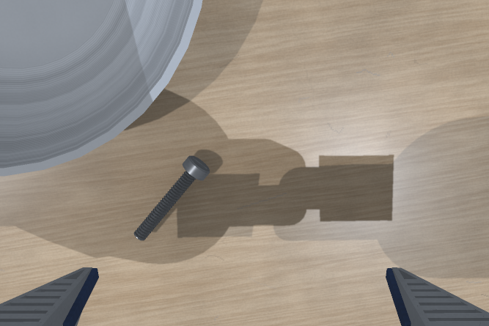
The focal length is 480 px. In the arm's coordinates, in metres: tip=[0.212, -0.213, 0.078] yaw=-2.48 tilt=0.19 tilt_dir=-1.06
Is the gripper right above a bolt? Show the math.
Bolt: at (173, 195)
Going straight down, the gripper lands at: (246, 226)
Offset right in the image ~ -0.030 m
Offset up in the image ~ 0.018 m
Image right, in the arm's axes = (cos(yaw), sin(yaw)) = (cos(-2.48), sin(-2.48)) = (-0.789, -0.614)
Image up, in the arm's axes = (-sin(yaw), cos(yaw)) = (0.614, -0.789)
Move = offset right * image right + offset up * image up = -0.030 * (-0.789, -0.614) + 0.018 * (0.614, -0.789) = (0.035, 0.004) m
Goal = tip + move = (0.212, -0.213) + (0.035, 0.004) = (0.247, -0.209) m
Distance to move = sqrt(0.035**2 + 0.004**2) = 0.035 m
Lined up (within 0.02 m)? 0.035 >= 0.02, so no
